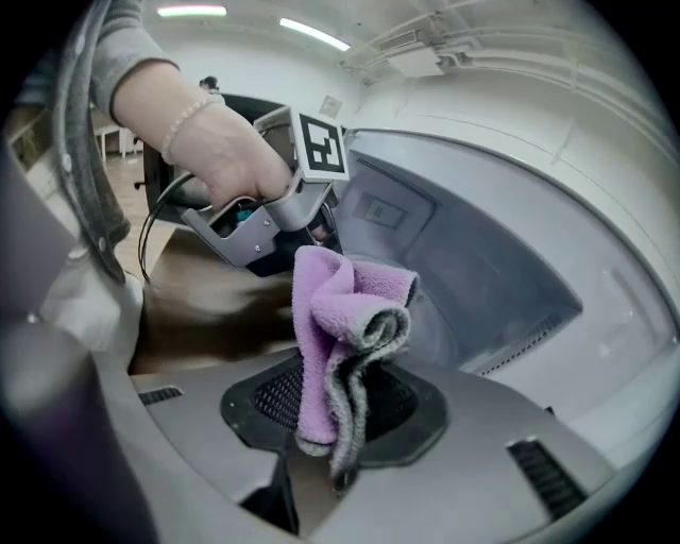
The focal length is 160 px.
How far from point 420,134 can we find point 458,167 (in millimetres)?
49

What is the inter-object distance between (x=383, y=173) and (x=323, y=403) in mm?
307

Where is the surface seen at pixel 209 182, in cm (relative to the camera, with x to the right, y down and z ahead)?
(-9.4, -6.4, 8.8)

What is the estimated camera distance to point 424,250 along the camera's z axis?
379 millimetres

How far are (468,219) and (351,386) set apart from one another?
35.6 cm

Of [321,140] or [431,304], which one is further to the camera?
[431,304]

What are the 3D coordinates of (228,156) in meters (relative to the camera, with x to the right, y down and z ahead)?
(-0.075, -0.077, 0.082)

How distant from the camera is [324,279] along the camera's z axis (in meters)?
0.11

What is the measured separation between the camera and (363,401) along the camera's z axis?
0.271ft

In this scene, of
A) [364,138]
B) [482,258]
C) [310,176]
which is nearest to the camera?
[310,176]

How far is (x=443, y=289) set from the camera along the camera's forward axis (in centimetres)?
32.6

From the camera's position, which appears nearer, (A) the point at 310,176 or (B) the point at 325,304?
(B) the point at 325,304

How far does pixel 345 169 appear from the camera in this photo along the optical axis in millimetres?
148

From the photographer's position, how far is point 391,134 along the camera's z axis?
0.12 metres

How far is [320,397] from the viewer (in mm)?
84

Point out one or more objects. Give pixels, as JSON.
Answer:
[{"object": "folded purple cloth", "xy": [340, 307]}]

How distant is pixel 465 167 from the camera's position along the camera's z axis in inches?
2.72

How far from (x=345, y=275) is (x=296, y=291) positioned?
0.113 feet
